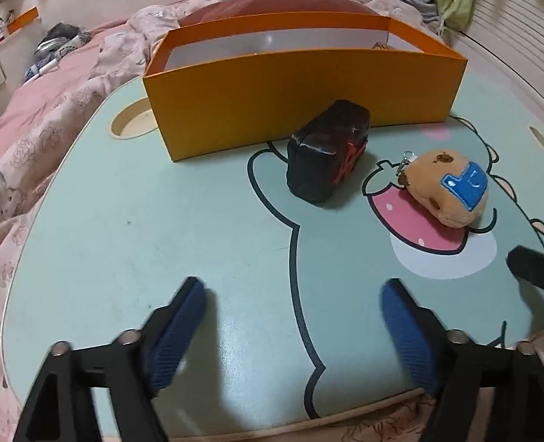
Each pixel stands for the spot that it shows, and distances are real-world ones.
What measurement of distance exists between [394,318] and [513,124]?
29.8 cm

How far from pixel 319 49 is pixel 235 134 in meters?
0.08

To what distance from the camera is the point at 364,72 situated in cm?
14.7

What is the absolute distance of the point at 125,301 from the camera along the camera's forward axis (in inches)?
4.81

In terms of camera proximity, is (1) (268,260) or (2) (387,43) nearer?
(1) (268,260)

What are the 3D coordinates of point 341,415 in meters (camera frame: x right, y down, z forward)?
(0.027, 0.080, 0.087)

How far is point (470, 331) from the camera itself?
99 mm

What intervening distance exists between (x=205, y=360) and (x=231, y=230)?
0.07 meters

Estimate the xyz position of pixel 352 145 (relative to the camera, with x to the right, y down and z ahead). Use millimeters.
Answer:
(41, -39, 130)

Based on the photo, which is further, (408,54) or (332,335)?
(408,54)

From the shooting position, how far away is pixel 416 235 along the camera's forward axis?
0.13 m

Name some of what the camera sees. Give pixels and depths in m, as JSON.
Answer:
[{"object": "mint-green lap table", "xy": [140, 224], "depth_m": 0.150}, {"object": "orange box", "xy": [302, 92], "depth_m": 0.155}]

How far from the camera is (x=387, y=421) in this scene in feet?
0.26

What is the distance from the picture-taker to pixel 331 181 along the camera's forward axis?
135 millimetres

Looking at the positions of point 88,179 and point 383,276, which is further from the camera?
point 88,179

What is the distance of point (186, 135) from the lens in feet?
0.54

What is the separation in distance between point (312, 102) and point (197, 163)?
8.8 centimetres

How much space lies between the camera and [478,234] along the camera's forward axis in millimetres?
131
